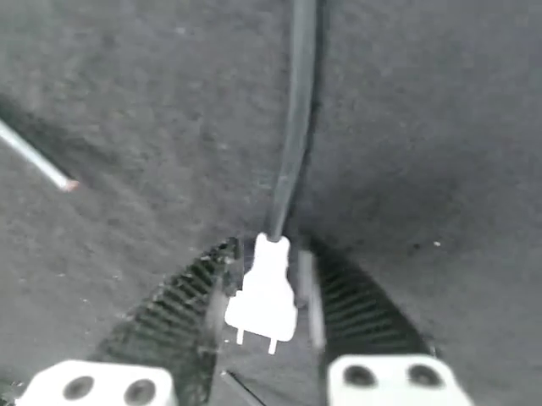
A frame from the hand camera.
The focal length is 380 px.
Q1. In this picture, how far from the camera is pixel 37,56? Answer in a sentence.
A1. Along the camera's viewing axis, pixel 37,56 is 9.5 centimetres out.

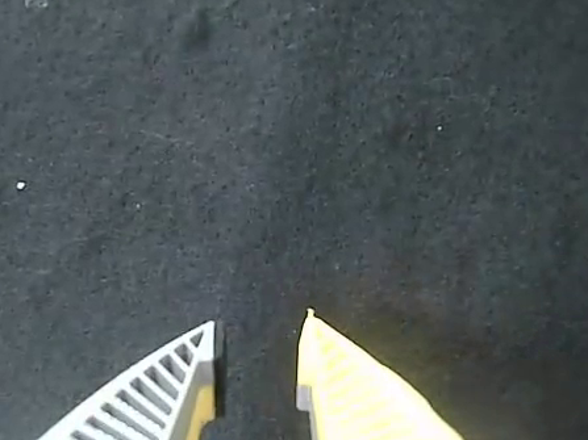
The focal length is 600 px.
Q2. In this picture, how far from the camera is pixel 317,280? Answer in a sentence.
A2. Along the camera's viewing axis, pixel 317,280 is 14.2 centimetres out.

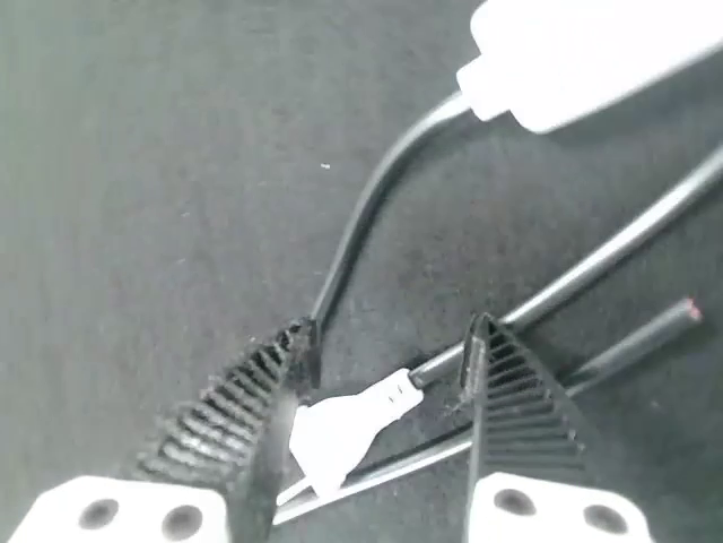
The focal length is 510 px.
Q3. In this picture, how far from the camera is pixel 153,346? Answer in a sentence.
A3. Along the camera's viewing axis, pixel 153,346 is 18.0 centimetres out.

